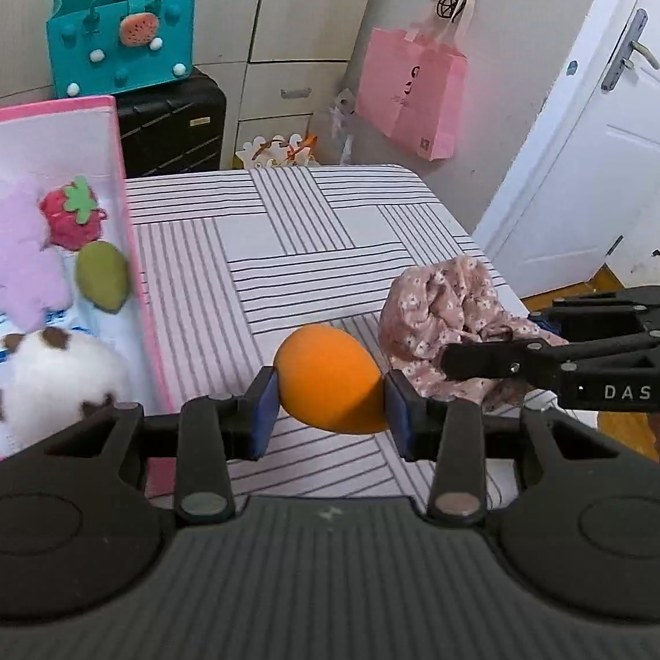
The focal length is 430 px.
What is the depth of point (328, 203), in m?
0.456
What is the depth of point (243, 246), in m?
0.379
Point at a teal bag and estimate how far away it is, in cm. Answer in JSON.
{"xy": [126, 36], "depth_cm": 63.8}
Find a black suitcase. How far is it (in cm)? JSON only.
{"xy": [171, 125], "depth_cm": 82.0}
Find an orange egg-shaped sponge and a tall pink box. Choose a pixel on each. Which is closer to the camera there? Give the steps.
Orange egg-shaped sponge: pixel (328, 379), depth ≈ 14.6 cm
Tall pink box: pixel (10, 138), depth ≈ 27.5 cm
Compare the depths: 14.6 < 27.5
Closer to the camera: orange egg-shaped sponge
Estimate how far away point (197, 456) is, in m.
0.074
